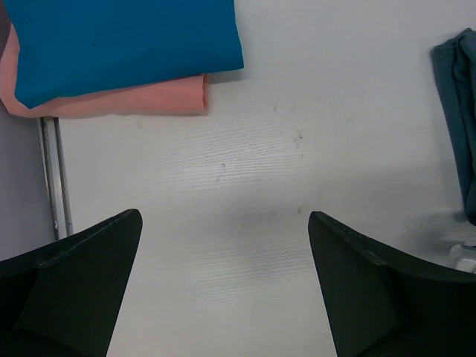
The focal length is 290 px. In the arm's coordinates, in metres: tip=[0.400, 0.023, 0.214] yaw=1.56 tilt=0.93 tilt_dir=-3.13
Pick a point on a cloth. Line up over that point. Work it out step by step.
Cloth: at (184, 96)
Going straight down, the gripper lands at: (235, 205)
Gap right in the image ≈ -0.054 m
Gap up in the image ≈ 0.117 m
Image right, in the arm's axes = (cos(yaw), sin(yaw)) = (cos(1.56), sin(1.56)) = (0.011, 1.000)
Image up, in the arm's axes = (-sin(yaw), cos(yaw)) = (-1.000, 0.011)
Move = gap right · image right + gap up · image up = -0.054 · (0.011, 1.000) + 0.117 · (-1.000, 0.011) = (-0.118, -0.053) m
Target = tip + move = (0.400, 0.023) + (-0.118, -0.053) = (0.282, -0.030) m
Length of the move = √((-0.118)² + (-0.053)²) = 0.129 m
Lined up to begin with (within 0.02 m)? 0.129 ≥ 0.02, so no
